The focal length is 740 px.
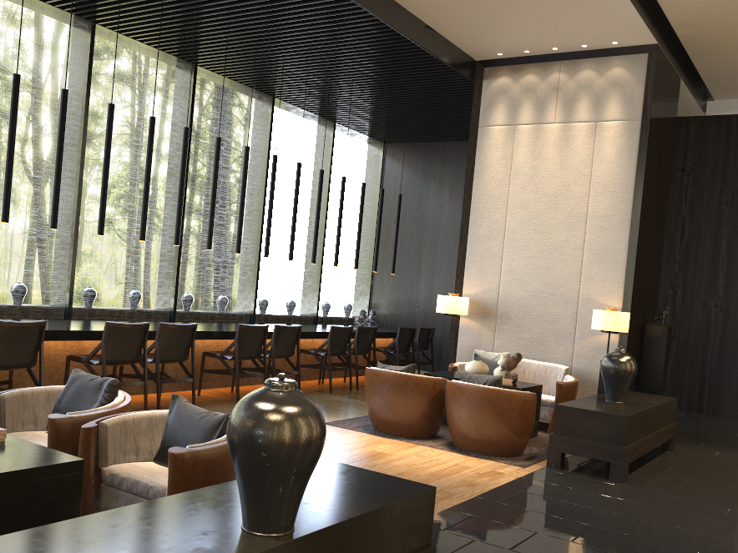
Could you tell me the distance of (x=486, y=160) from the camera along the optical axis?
8.89 metres

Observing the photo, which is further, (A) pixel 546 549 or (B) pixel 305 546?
(A) pixel 546 549

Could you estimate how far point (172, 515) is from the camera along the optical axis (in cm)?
236

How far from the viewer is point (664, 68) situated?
8.20 metres

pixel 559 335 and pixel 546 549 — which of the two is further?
pixel 559 335

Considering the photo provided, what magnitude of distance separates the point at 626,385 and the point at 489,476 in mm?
1700

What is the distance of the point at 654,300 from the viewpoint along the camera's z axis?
8.69 meters

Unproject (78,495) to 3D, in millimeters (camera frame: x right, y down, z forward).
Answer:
(-1158, 877, 2942)

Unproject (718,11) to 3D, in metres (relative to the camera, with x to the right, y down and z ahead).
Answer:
(3.48, -2.64, 7.41)

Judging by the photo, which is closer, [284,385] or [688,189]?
[284,385]

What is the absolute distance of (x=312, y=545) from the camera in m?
2.31

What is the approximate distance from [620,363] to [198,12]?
5341 mm

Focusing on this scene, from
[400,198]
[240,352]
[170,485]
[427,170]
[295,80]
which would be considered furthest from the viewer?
[427,170]

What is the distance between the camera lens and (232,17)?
7.76 metres

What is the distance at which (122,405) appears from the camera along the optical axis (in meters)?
3.88

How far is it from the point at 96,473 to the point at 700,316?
8.93 meters

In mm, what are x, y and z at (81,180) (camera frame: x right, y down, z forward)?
(-3176, -1056, 8304)

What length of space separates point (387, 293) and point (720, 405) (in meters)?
5.66

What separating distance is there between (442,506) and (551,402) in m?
3.30

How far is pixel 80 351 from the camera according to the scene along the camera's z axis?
277 inches

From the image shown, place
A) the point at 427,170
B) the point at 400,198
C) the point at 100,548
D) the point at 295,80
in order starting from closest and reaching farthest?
the point at 100,548 < the point at 295,80 < the point at 400,198 < the point at 427,170

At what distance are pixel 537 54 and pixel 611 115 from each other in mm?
1179

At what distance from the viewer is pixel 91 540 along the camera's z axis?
6.82 ft
